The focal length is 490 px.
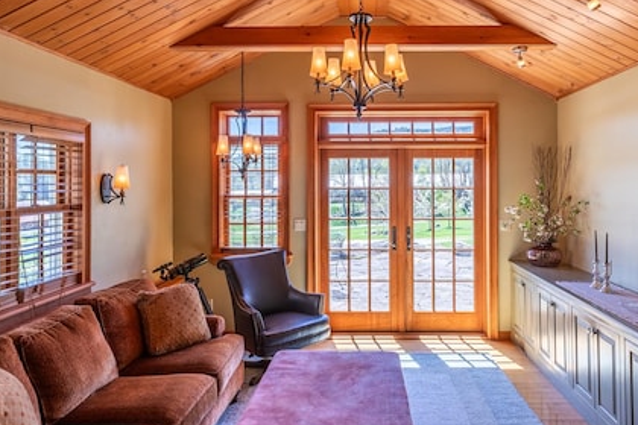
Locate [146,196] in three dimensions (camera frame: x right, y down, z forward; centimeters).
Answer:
(-163, -16, 485)

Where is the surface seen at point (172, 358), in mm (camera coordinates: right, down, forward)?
(-938, 946, 3319)

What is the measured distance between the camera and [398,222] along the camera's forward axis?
530 centimetres

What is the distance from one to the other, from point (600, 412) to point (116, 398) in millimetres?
2894

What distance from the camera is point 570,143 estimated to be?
4.66 m

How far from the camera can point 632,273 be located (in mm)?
3494

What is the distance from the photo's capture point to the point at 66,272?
3.70 meters

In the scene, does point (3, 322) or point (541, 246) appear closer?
point (3, 322)

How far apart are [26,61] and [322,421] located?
2781mm

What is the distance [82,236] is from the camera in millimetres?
3853

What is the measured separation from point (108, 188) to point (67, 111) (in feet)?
2.37

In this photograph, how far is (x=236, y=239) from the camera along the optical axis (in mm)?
5413

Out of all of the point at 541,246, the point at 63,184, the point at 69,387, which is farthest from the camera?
the point at 541,246

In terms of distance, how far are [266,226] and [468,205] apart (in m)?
2.19

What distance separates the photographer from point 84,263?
386 cm

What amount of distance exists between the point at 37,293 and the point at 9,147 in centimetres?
95

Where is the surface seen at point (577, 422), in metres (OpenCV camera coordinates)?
(1.77, 1.44, 3.28)

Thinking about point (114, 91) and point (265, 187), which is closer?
point (114, 91)

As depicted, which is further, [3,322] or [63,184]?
[63,184]

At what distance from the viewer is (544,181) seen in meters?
4.96

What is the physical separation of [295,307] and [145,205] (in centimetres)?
172

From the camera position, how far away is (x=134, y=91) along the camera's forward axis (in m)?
4.61

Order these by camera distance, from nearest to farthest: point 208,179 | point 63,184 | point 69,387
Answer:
point 69,387, point 63,184, point 208,179
